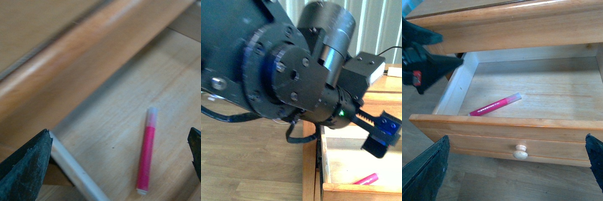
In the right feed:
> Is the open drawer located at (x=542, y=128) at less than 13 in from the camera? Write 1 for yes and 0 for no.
1
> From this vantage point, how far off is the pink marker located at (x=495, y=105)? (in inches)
approx. 15.4 in
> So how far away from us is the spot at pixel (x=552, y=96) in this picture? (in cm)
approx. 38.5 cm
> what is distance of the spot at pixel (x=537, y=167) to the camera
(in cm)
approx. 58.4 cm
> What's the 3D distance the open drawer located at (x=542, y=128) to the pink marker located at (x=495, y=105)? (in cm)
approx. 18.2 cm
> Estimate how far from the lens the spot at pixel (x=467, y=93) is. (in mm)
approx. 443 mm
